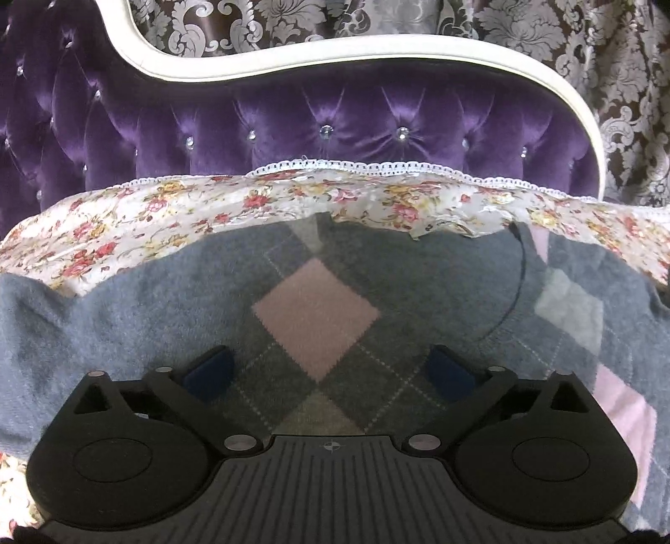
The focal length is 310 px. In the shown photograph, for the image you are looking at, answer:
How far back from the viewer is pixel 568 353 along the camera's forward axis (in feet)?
0.411

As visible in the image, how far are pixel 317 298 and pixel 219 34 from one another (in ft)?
1.375

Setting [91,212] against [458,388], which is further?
[91,212]

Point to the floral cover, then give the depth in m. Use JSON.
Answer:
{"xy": [168, 209], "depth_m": 0.260}

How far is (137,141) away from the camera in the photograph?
33.7 cm

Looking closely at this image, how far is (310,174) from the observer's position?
1.042ft

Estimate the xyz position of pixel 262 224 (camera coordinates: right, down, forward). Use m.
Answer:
(-0.049, -0.040, 0.223)

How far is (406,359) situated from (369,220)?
0.130m

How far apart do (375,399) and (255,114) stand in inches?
13.84

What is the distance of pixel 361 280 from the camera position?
175mm

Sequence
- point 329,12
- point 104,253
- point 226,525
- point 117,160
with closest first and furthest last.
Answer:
point 226,525
point 104,253
point 329,12
point 117,160

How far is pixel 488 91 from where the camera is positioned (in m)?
0.302

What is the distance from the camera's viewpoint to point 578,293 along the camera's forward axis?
0.161 meters

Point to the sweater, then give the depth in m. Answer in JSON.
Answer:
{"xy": [318, 310], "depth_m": 0.157}

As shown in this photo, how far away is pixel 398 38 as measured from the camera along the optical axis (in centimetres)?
29.6

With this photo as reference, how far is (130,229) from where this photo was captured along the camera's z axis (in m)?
0.244

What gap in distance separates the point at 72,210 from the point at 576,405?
43.3 centimetres

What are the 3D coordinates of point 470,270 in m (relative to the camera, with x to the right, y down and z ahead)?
(0.089, -0.006, 0.183)

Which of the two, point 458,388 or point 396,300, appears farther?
point 396,300
